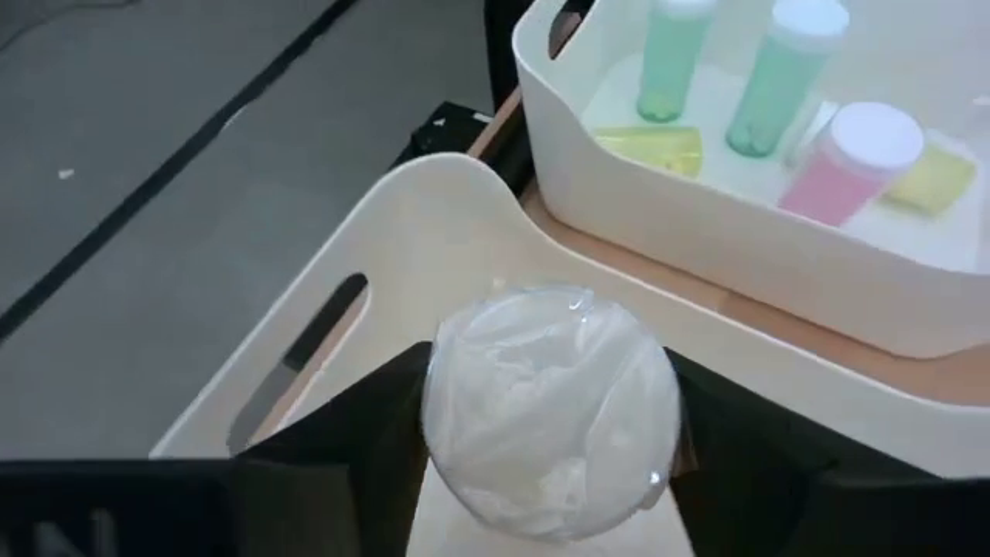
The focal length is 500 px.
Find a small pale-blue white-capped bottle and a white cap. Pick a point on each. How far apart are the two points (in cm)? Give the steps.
Small pale-blue white-capped bottle: pixel (665, 41), depth ≈ 21.6 cm
White cap: pixel (809, 23), depth ≈ 18.2 cm
Gap across the image ≈ 4.3 cm
Depth gap = 21.6 − 18.2 = 3.4 cm
Total distance = √(gap across the image² + depth gap²) = √(4.3² + 3.4²) = 5.5 cm
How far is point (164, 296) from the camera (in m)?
1.099
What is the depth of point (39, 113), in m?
1.483
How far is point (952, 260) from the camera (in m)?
0.201
